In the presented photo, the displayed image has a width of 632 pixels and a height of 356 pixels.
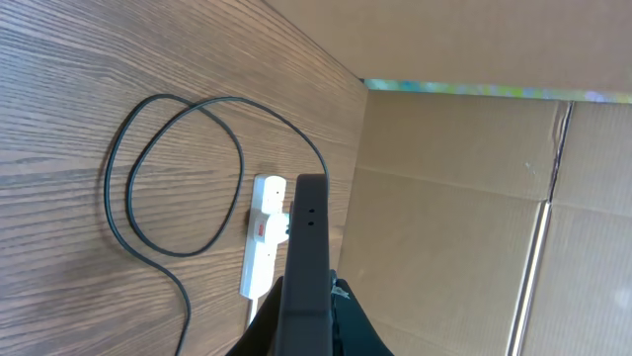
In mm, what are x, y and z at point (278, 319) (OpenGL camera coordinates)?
(-8, -29, -67)

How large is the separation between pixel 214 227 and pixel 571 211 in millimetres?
692

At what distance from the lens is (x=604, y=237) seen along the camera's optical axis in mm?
622

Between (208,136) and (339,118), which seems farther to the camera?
(339,118)

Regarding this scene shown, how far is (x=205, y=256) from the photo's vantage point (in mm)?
457

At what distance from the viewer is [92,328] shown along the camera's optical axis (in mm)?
335

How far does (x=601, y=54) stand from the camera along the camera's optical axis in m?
0.46

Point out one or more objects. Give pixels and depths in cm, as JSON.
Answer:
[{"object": "socket", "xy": [259, 247], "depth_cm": 52.1}, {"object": "table", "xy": [59, 59], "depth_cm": 27.2}, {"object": "cardboard wall", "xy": [444, 198], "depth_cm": 76.8}]

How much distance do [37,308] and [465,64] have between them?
689mm

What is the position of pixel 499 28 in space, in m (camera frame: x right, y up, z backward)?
(0.251, 0.207, -0.438)

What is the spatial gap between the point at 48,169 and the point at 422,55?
0.57m

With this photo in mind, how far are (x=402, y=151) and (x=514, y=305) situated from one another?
0.42m

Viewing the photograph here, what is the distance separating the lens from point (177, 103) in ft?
1.24

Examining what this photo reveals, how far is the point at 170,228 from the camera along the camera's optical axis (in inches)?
15.67

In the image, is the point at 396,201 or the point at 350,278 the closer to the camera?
the point at 396,201

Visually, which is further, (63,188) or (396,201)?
(396,201)

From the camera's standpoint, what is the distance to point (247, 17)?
0.45 meters

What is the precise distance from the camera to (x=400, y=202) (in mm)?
820
